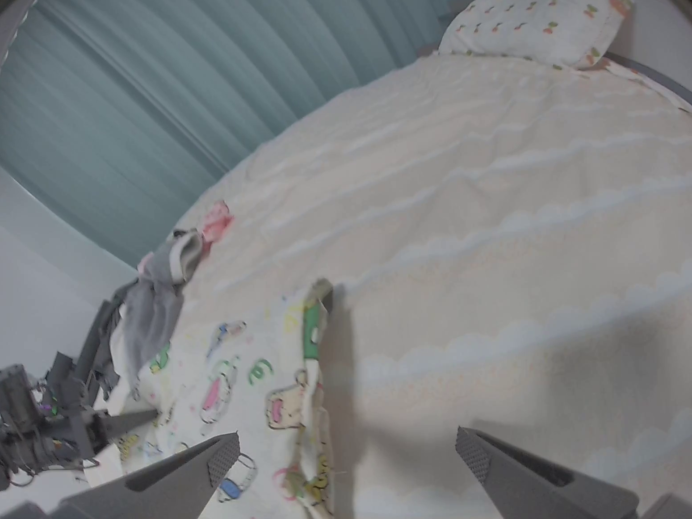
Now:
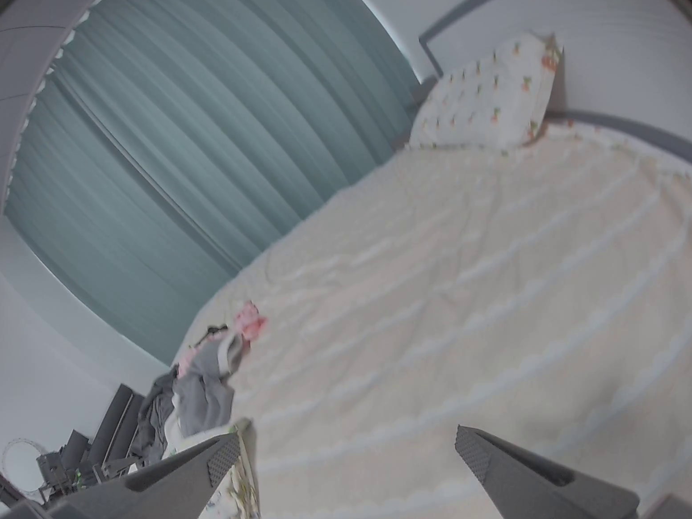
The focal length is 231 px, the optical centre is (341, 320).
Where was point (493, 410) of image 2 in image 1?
[536, 373]
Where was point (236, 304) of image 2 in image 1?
[210, 207]
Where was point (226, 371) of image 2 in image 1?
[181, 278]
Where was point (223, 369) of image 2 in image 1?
[176, 275]
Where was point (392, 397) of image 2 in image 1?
[365, 320]
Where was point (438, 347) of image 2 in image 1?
[452, 251]
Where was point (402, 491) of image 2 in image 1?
[355, 480]
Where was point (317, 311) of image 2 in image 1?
[288, 202]
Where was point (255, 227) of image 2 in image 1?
[246, 127]
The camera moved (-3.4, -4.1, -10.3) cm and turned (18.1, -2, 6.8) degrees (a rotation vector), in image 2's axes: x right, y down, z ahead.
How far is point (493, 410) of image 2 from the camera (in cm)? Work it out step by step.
In image 1: (536, 373)
Lens distortion: too large to triangulate
Depth by eye ≈ 18.3 cm
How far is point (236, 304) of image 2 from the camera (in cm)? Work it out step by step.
In image 1: (210, 207)
Lens distortion: too large to triangulate
Depth by eye ≈ 91.7 cm
